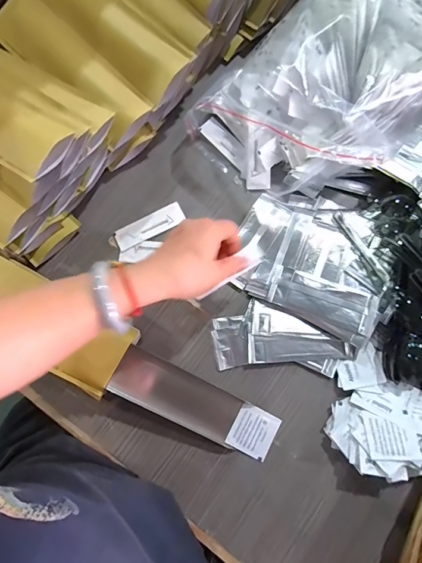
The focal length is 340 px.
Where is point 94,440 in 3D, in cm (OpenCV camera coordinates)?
(-13.4, 18.4, 39.0)

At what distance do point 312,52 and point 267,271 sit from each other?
0.250 metres

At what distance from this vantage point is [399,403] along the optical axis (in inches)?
15.02

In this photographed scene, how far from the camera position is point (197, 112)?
0.448 meters

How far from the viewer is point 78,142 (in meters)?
0.371

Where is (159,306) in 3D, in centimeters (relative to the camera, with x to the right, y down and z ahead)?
(-6.4, 3.1, 41.8)

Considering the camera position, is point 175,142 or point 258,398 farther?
point 175,142

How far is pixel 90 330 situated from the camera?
0.297 metres

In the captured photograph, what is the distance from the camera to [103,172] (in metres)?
0.447

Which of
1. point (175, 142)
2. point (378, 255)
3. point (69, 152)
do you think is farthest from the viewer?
point (175, 142)

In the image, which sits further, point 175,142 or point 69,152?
point 175,142

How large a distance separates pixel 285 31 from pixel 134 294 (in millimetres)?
357

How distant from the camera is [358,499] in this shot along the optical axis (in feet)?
1.259

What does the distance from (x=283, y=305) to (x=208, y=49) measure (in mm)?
357

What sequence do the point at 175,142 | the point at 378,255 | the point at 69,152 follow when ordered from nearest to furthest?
the point at 69,152 → the point at 378,255 → the point at 175,142

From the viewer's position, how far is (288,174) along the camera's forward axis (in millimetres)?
449

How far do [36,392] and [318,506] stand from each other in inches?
13.82

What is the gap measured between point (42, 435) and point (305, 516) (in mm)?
322

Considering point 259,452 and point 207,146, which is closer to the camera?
point 259,452

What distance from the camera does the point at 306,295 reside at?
403 millimetres

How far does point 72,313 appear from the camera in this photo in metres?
0.275

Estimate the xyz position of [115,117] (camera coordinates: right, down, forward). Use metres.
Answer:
(-0.110, -0.190, 0.393)

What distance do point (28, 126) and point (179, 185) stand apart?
181 mm
